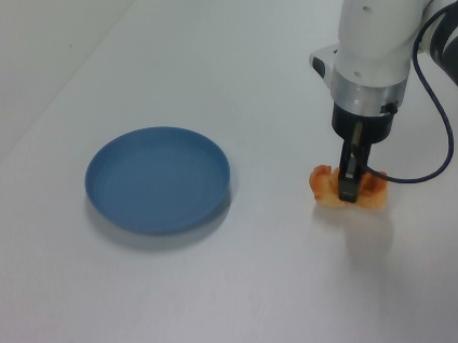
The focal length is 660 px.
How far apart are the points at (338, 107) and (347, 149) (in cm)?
5.9
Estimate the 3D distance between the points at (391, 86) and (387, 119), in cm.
6.3
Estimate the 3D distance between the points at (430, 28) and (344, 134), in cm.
17.4
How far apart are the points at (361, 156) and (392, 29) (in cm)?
19.9
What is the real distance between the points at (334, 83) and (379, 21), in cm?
12.2
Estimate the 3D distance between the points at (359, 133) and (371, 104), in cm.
5.5
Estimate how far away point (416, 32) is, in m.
0.730
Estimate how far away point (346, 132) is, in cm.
82.8
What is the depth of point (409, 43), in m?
0.730
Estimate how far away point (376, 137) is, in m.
0.820
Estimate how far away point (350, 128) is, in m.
0.820
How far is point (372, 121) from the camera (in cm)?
80.2
